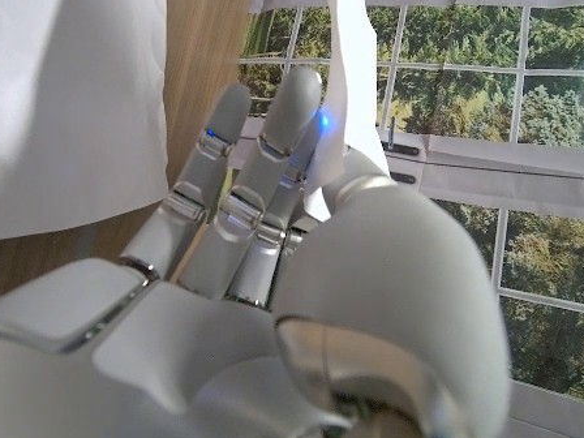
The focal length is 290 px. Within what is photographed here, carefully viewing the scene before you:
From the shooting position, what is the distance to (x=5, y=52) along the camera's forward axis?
16.8cm

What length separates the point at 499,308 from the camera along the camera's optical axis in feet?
1.43

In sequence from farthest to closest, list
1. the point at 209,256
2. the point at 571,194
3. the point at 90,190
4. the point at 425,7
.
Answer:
the point at 425,7, the point at 571,194, the point at 90,190, the point at 209,256

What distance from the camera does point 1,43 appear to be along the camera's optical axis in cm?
16.7

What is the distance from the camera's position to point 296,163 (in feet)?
0.40

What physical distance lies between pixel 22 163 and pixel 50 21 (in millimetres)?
91

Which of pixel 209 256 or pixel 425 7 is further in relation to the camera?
pixel 425 7

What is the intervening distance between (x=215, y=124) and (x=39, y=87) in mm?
150

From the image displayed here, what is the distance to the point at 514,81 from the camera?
1.611 ft

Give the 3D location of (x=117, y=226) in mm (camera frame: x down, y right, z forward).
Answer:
(8, -187, 305)

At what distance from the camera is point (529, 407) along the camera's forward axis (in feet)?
1.35

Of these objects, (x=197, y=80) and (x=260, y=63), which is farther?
(x=260, y=63)

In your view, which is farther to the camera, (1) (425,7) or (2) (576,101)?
(1) (425,7)

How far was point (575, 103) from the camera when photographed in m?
0.46

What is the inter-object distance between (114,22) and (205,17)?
0.23 metres

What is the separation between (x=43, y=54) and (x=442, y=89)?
53.8cm

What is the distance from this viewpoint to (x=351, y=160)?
0.343 feet

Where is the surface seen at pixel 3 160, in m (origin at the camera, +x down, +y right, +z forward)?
(-0.032, -0.176, 0.173)

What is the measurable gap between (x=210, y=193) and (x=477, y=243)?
46.7cm

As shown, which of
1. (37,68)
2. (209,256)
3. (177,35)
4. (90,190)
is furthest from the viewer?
(177,35)

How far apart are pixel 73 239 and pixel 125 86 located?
13.7cm

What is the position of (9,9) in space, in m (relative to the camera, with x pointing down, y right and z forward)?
(-0.113, -0.166, 0.170)

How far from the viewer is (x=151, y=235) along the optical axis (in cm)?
10.3
